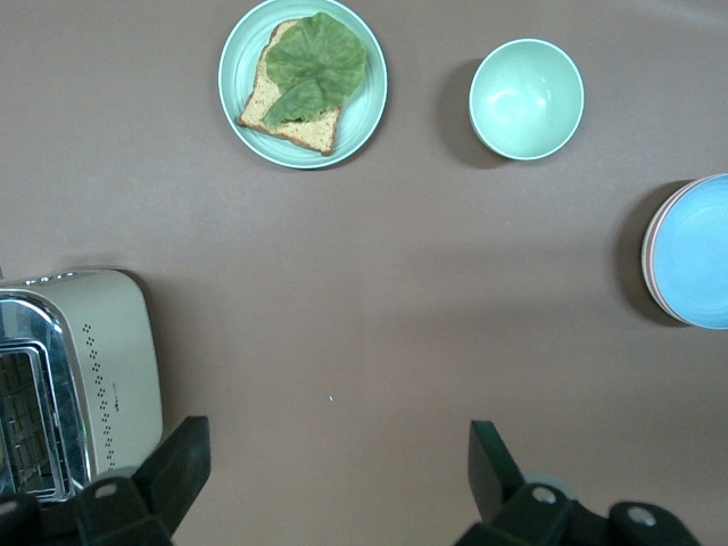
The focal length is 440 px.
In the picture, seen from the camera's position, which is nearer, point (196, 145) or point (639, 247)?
point (196, 145)

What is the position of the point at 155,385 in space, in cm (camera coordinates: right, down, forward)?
(-26.9, 13.6, 55.5)

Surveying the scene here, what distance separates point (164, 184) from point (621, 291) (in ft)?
2.024

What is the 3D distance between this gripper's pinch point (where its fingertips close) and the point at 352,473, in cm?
49.2

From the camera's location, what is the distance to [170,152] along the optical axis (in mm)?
547

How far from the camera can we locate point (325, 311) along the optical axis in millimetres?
579

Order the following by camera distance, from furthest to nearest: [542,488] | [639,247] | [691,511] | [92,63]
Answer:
[691,511], [639,247], [92,63], [542,488]

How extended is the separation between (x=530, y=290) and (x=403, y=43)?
0.356 meters

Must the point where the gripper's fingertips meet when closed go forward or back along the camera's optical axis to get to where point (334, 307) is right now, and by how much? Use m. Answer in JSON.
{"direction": "forward", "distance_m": 0.415}

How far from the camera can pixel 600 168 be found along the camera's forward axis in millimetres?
573

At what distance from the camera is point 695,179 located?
1.903ft

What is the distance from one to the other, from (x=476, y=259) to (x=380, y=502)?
1.190 feet

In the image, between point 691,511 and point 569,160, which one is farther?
point 691,511

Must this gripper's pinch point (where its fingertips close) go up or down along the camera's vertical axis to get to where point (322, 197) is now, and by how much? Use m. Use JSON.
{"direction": "up", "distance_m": 0.165}

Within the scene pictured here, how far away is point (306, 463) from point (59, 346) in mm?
345

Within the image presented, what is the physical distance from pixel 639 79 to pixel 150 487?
0.680m

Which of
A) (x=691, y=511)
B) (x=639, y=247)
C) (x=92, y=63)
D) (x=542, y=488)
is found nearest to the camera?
(x=542, y=488)

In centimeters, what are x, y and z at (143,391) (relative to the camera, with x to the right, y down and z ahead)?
(-26.7, 13.6, 52.3)

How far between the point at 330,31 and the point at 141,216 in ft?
1.065

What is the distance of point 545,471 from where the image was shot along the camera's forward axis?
2.038 feet

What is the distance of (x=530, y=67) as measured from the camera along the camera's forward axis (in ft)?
1.735

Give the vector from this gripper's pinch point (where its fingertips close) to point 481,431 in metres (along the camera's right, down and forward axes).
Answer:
(0.047, -0.013, -0.025)

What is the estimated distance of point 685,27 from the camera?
1.828 ft

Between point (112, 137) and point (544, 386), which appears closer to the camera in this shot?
point (112, 137)

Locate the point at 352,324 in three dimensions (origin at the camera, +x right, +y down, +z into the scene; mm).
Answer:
(-20, 62, 583)

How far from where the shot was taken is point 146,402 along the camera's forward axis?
52.8 cm

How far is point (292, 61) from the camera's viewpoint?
1.690 feet
